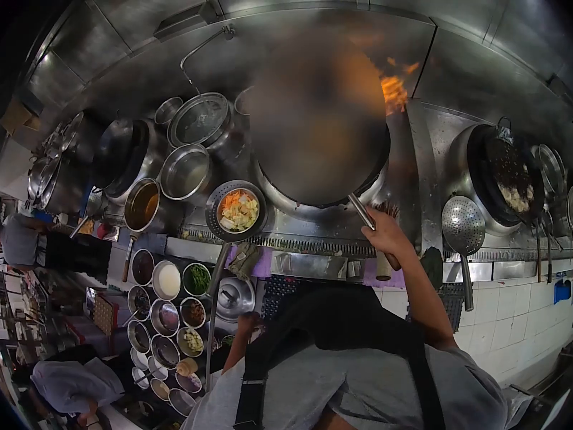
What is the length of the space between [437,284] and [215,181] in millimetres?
907

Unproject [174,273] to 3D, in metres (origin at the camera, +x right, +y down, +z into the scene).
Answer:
(-0.414, 0.211, 0.711)

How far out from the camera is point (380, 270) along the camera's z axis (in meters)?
0.612

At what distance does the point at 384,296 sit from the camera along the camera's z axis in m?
1.294

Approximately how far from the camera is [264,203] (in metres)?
0.801

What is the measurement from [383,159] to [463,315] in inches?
55.52

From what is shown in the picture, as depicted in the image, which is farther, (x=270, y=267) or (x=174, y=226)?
(x=174, y=226)

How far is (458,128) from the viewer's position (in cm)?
77.8

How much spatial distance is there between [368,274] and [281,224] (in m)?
0.371

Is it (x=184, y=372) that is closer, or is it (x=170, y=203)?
(x=184, y=372)

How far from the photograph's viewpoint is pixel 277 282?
148.7 centimetres

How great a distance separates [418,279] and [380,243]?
11.8cm

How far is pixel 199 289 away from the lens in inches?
29.32

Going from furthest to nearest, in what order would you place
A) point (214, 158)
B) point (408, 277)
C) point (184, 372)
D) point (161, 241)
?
point (214, 158)
point (161, 241)
point (184, 372)
point (408, 277)

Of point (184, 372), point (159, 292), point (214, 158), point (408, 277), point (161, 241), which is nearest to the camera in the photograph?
point (408, 277)

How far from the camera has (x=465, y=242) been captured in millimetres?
656

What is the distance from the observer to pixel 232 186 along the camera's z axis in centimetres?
83.3

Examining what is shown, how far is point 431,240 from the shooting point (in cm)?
65.9

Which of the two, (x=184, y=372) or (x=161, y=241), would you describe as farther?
(x=161, y=241)

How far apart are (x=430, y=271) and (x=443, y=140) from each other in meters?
0.622

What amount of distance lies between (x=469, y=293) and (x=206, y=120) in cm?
121.8

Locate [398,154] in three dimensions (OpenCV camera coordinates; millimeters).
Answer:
(478, -263, 828)

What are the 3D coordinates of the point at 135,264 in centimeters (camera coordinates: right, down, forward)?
(-67.2, 21.3, 78.6)
